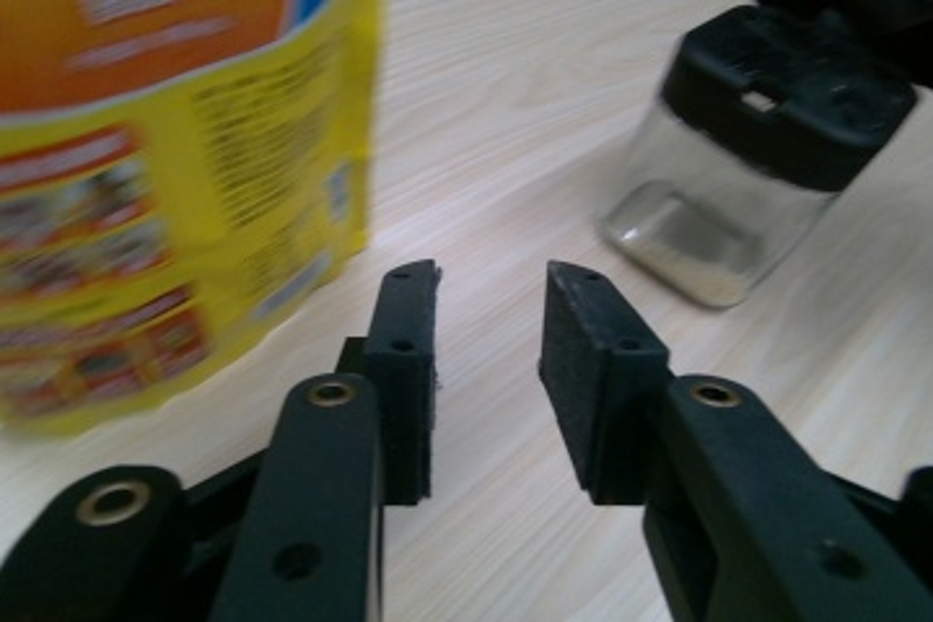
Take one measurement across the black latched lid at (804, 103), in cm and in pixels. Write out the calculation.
True span: about 7.0 cm
Endpoints: (693, 29), (876, 151)
Span in the image = sqrt((876 - 693)^2 + (151 - 29)^2) = 220 px
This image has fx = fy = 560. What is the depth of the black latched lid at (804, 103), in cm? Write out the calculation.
Distance from the camera = focal length * true span / span in the image = 560 * 7.0 / 220 = 17.8 cm
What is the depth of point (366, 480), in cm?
6.0
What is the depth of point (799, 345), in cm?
23.3
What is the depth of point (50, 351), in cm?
13.6
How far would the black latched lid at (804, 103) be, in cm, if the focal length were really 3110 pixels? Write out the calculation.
Distance from the camera = focal length * true span / span in the image = 3110 * 7.0 / 220 = 99.0 cm
